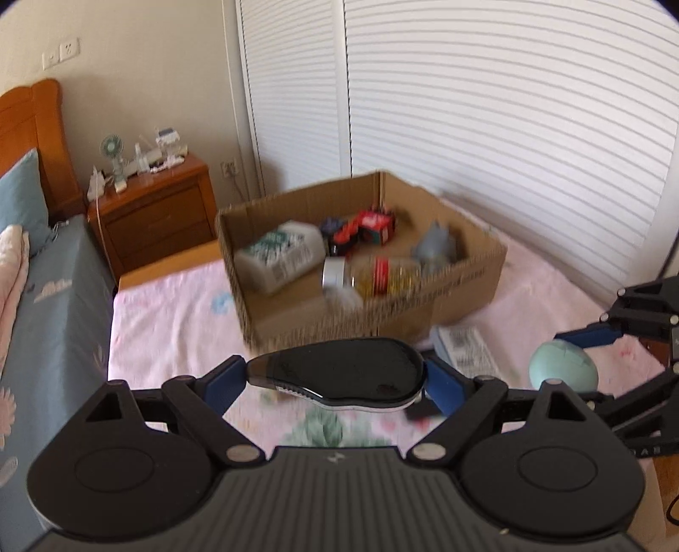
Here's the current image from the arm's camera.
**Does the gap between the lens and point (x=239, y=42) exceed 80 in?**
no

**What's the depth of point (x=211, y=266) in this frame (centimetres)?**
about 40.4 cm

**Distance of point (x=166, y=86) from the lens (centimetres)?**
about 101.8 cm

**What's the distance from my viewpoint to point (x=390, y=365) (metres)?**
about 0.139 m

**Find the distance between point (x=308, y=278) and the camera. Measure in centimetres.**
about 34.5 cm

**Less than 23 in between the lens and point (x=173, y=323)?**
yes

